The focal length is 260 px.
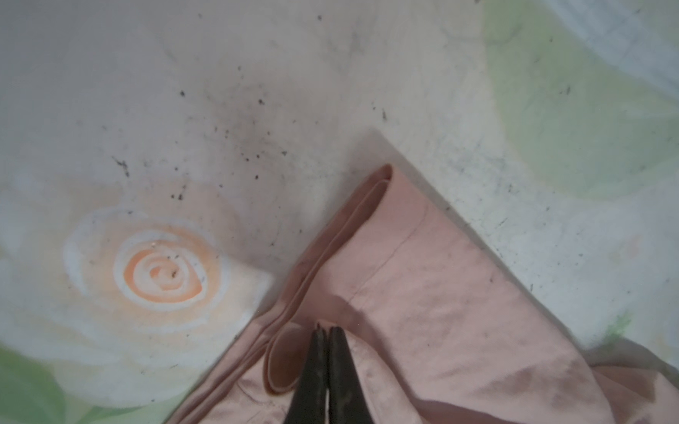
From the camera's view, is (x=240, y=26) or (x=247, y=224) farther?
(x=247, y=224)

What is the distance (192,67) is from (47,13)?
0.120ft

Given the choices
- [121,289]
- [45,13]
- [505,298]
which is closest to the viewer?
[45,13]

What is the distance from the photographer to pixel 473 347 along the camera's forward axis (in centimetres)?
13.3

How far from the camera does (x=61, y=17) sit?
64 mm

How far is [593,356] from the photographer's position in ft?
0.63

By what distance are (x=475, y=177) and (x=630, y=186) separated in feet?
0.33

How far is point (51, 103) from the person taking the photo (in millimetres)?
70

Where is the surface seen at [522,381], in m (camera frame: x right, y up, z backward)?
(0.097, -0.084, -0.145)

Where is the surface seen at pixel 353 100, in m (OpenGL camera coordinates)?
(0.005, 0.038, -0.092)

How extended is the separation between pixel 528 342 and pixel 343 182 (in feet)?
0.43

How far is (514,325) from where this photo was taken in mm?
137

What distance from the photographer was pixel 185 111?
0.08 metres

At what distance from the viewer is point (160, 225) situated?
8.9 centimetres

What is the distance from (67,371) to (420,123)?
0.16 meters

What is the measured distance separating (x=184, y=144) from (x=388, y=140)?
73 millimetres

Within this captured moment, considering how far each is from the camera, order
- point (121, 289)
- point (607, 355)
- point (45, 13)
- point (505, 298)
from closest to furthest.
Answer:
point (45, 13)
point (121, 289)
point (505, 298)
point (607, 355)

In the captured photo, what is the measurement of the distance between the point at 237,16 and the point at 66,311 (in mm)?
113

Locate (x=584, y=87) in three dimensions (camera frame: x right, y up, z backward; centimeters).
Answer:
(10.8, 5.2, -11.6)

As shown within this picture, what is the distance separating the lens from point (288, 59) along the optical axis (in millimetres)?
82

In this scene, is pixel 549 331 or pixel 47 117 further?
pixel 549 331

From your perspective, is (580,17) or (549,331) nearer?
(580,17)

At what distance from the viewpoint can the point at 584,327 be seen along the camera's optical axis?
17.8 centimetres
